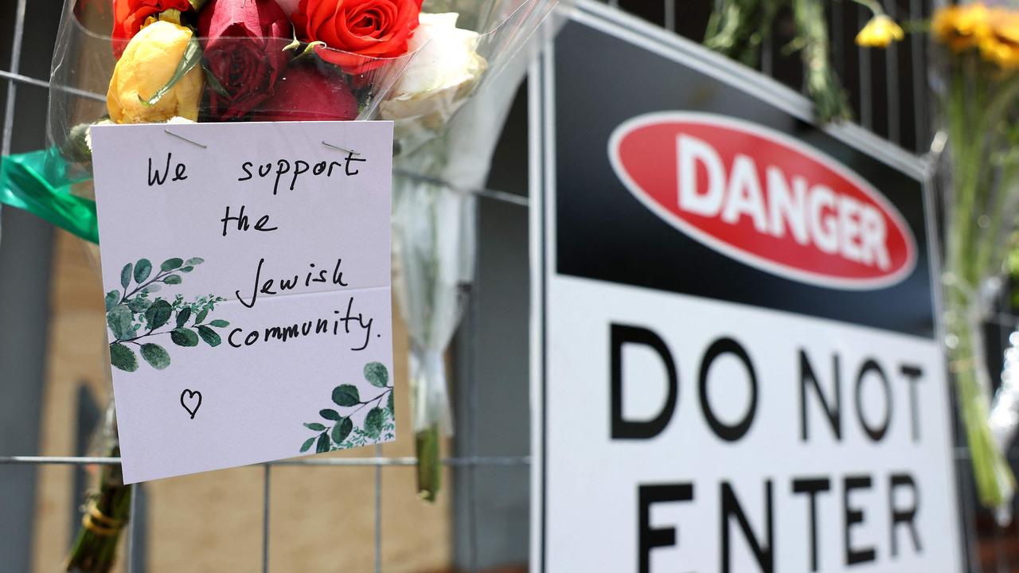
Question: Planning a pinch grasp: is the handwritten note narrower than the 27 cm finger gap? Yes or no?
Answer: Yes.

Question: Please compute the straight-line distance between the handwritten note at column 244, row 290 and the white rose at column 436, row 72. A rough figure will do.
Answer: 15 cm.

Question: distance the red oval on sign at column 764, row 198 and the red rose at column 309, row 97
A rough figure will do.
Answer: 71 cm.

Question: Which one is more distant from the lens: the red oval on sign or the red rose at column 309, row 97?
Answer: The red oval on sign.

